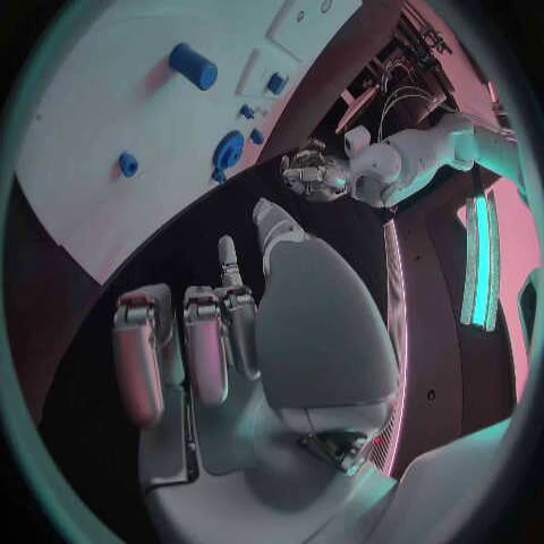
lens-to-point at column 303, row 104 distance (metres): 0.30
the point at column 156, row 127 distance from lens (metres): 0.09
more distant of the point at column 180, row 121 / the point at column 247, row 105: point at column 247, row 105
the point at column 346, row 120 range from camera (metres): 1.08
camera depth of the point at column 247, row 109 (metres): 0.17
